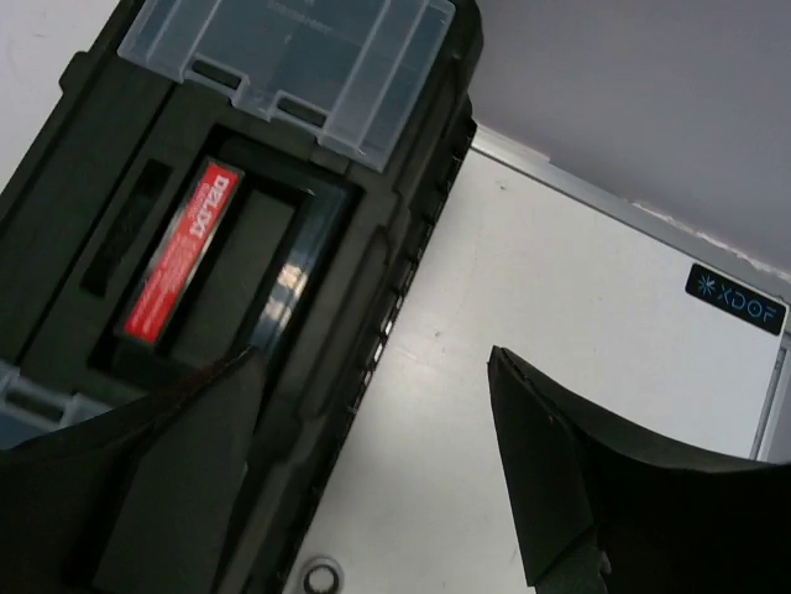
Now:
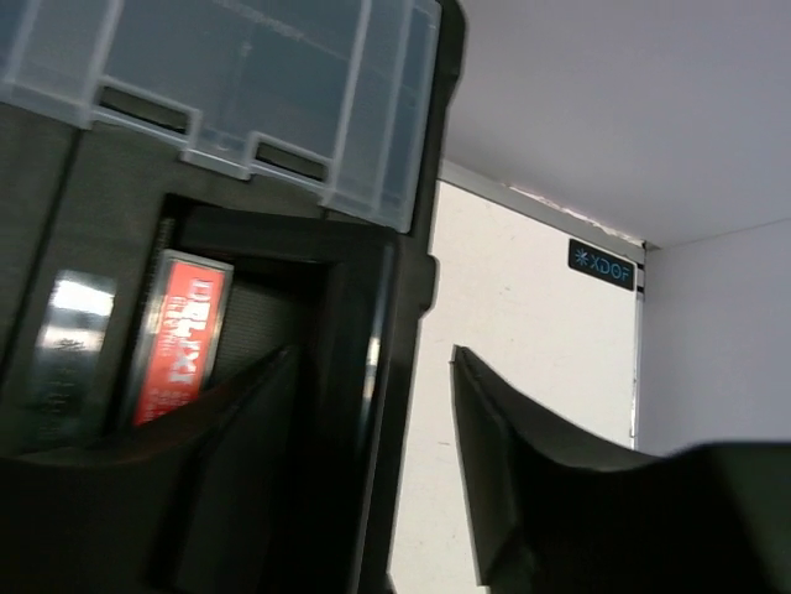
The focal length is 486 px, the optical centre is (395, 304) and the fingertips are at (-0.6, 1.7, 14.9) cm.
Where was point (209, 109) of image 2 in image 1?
[258, 76]
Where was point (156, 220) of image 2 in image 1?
[205, 138]
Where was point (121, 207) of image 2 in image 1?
[188, 128]
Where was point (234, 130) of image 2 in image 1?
[269, 89]
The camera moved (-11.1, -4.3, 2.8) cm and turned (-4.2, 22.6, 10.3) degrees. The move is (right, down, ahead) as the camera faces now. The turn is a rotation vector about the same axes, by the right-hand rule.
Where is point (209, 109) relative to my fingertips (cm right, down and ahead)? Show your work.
In image 1: (258, 76)
Lens distortion: small
Without the rotation = (258, 76) rotated by (4.2, -22.6, -10.3) degrees = (-62, 22)
Parallax in x = -62 - 209 = -271 px
Pixels from centre = -62 - 395 = -457 px
Depth = (focal length · move right - pixels from centre · move ahead) / parallax = (486 · (-11.1) - (-457) · 2.8) / (-271) = (-5394.6 - (-1279.6)) / (-271) = -4115 / (-271) = 15.2 cm
Right of the camera = (x - centre x) · depth / focal length = (209 - 395) · 15.2 / 486 = -5.8 cm
Down from the camera = (y - centre y) · depth / focal length = (109 - 304) · 15.2 / 486 = -6.1 cm
From the fingertips = (right, down, depth) - fingertips = (-5.8, -6.1, 15.2) - (-0.6, 1.7, 14.9) = (-5.2, -7.8, 0.3) cm
Between the fingers? no
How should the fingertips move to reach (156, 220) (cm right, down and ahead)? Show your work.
In image 1: (205, 138)
Lens distortion: small
Without the rotation = (205, 138) rotated by (4.2, -22.6, -10.3) degrees = (-130, 108)
Parallax in x = -130 - 156 = -286 px
Pixels from centre = -130 - 395 = -525 px
Depth = (focal length · move right - pixels from centre · move ahead) / parallax = (486 · (-11.1) - (-525) · 2.8) / (-286) = (-5394.6 - (-1470)) / (-286) = -3924.6 / (-286) = 13.7 cm
Right of the camera = (x - centre x) · depth / focal length = (156 - 395) · 13.7 / 486 = -6.7 cm
Down from the camera = (y - centre y) · depth / focal length = (220 - 304) · 13.7 / 486 = -2.4 cm
From the fingertips = (right, down, depth) - fingertips = (-6.7, -2.4, 13.7) - (-0.6, 1.7, 14.9) = (-6.1, -4.1, -1.2) cm
Between the fingers? no
